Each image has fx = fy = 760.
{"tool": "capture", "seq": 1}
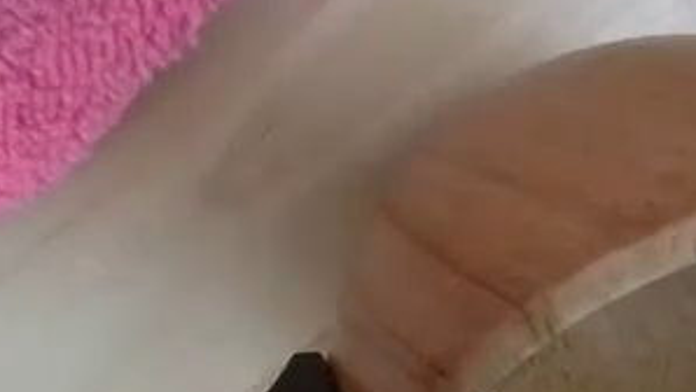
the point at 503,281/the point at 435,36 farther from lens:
the point at 435,36
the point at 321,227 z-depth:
138 millimetres
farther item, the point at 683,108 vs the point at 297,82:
the point at 297,82
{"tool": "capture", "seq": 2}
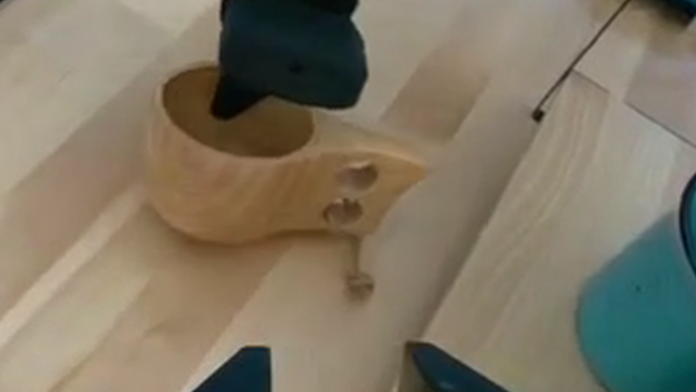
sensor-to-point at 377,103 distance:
529 millimetres
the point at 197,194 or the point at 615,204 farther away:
the point at 615,204
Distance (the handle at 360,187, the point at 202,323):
115 millimetres
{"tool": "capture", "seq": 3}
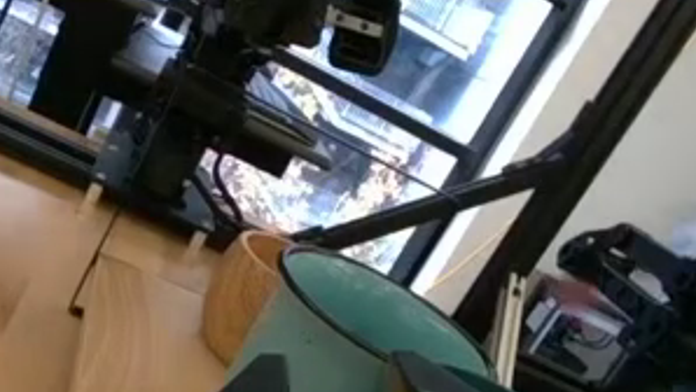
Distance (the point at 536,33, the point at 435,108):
544 millimetres
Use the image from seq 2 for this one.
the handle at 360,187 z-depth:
426 millimetres
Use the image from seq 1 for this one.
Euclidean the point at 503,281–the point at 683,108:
28 millimetres
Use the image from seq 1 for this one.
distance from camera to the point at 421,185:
99 millimetres
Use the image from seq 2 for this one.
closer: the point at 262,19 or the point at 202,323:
the point at 262,19
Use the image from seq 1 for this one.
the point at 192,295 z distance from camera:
133 millimetres
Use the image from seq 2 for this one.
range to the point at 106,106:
455 millimetres
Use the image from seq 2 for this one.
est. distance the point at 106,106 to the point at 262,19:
168 millimetres
